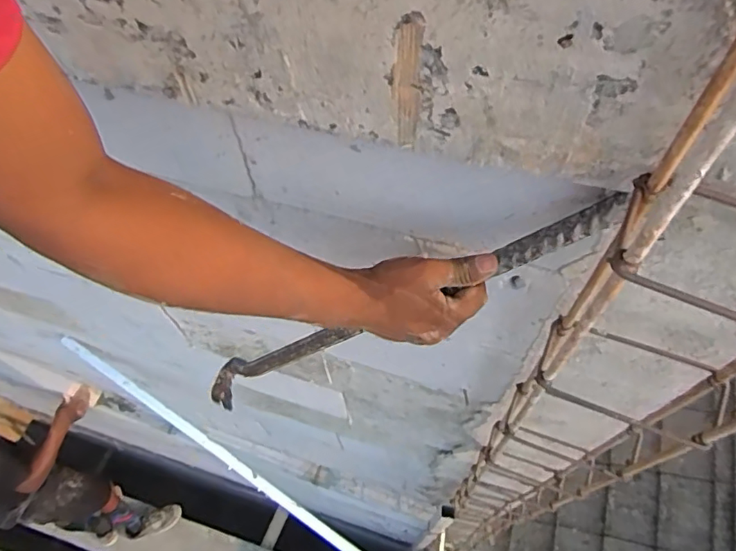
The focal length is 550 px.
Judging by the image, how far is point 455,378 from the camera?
81.3 cm

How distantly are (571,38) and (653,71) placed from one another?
0.04m

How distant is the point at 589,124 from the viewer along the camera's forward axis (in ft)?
0.99

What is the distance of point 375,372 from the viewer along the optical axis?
909mm

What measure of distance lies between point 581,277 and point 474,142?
20.1 centimetres

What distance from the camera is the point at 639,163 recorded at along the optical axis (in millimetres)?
317

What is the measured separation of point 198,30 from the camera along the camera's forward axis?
335 mm

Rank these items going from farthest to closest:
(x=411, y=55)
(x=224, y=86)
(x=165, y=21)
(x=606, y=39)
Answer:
(x=224, y=86)
(x=165, y=21)
(x=411, y=55)
(x=606, y=39)

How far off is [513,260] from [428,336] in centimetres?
8.8

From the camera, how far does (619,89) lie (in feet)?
0.91

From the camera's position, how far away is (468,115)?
324 millimetres

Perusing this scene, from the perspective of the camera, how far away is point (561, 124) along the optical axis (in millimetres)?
309

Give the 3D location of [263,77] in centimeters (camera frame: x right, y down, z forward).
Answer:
(-6.8, -12.8, 35.3)

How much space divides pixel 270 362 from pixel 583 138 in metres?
0.42

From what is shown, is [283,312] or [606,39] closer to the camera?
[606,39]

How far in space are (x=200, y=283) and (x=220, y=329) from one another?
2.226ft

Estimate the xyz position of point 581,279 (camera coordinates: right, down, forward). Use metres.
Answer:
(0.187, 0.003, 0.482)

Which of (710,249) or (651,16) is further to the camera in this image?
(710,249)

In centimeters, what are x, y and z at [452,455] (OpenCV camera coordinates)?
(18.5, 39.6, 120.5)

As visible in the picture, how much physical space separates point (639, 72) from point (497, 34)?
0.234 ft

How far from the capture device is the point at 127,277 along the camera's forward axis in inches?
11.75

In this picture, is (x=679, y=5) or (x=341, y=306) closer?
(x=679, y=5)

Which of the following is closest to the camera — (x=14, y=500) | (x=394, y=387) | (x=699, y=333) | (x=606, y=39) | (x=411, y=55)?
(x=606, y=39)
